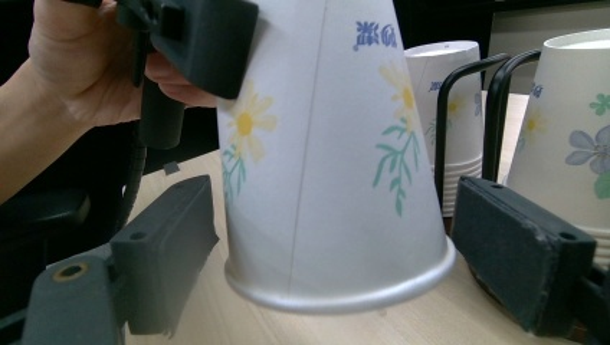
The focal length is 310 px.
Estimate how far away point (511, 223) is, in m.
0.072
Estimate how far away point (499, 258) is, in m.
0.077
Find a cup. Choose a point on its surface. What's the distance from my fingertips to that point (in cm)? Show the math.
Where the fingertips would meet: at (329, 190), depth ≈ 11.2 cm
Cup: at (341, 247), depth ≈ 7.2 cm
Forward = object depth − fingertip depth = 7.2 − 11.2 = -4.0 cm
Right of the fingertips ≈ 0.0 cm
Down from the fingertips ≈ 1.1 cm
Distance = √(forward² + right² + down²) = √((-4.0)² + 0.0² + 1.1²) = 4.1 cm
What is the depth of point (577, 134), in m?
0.135
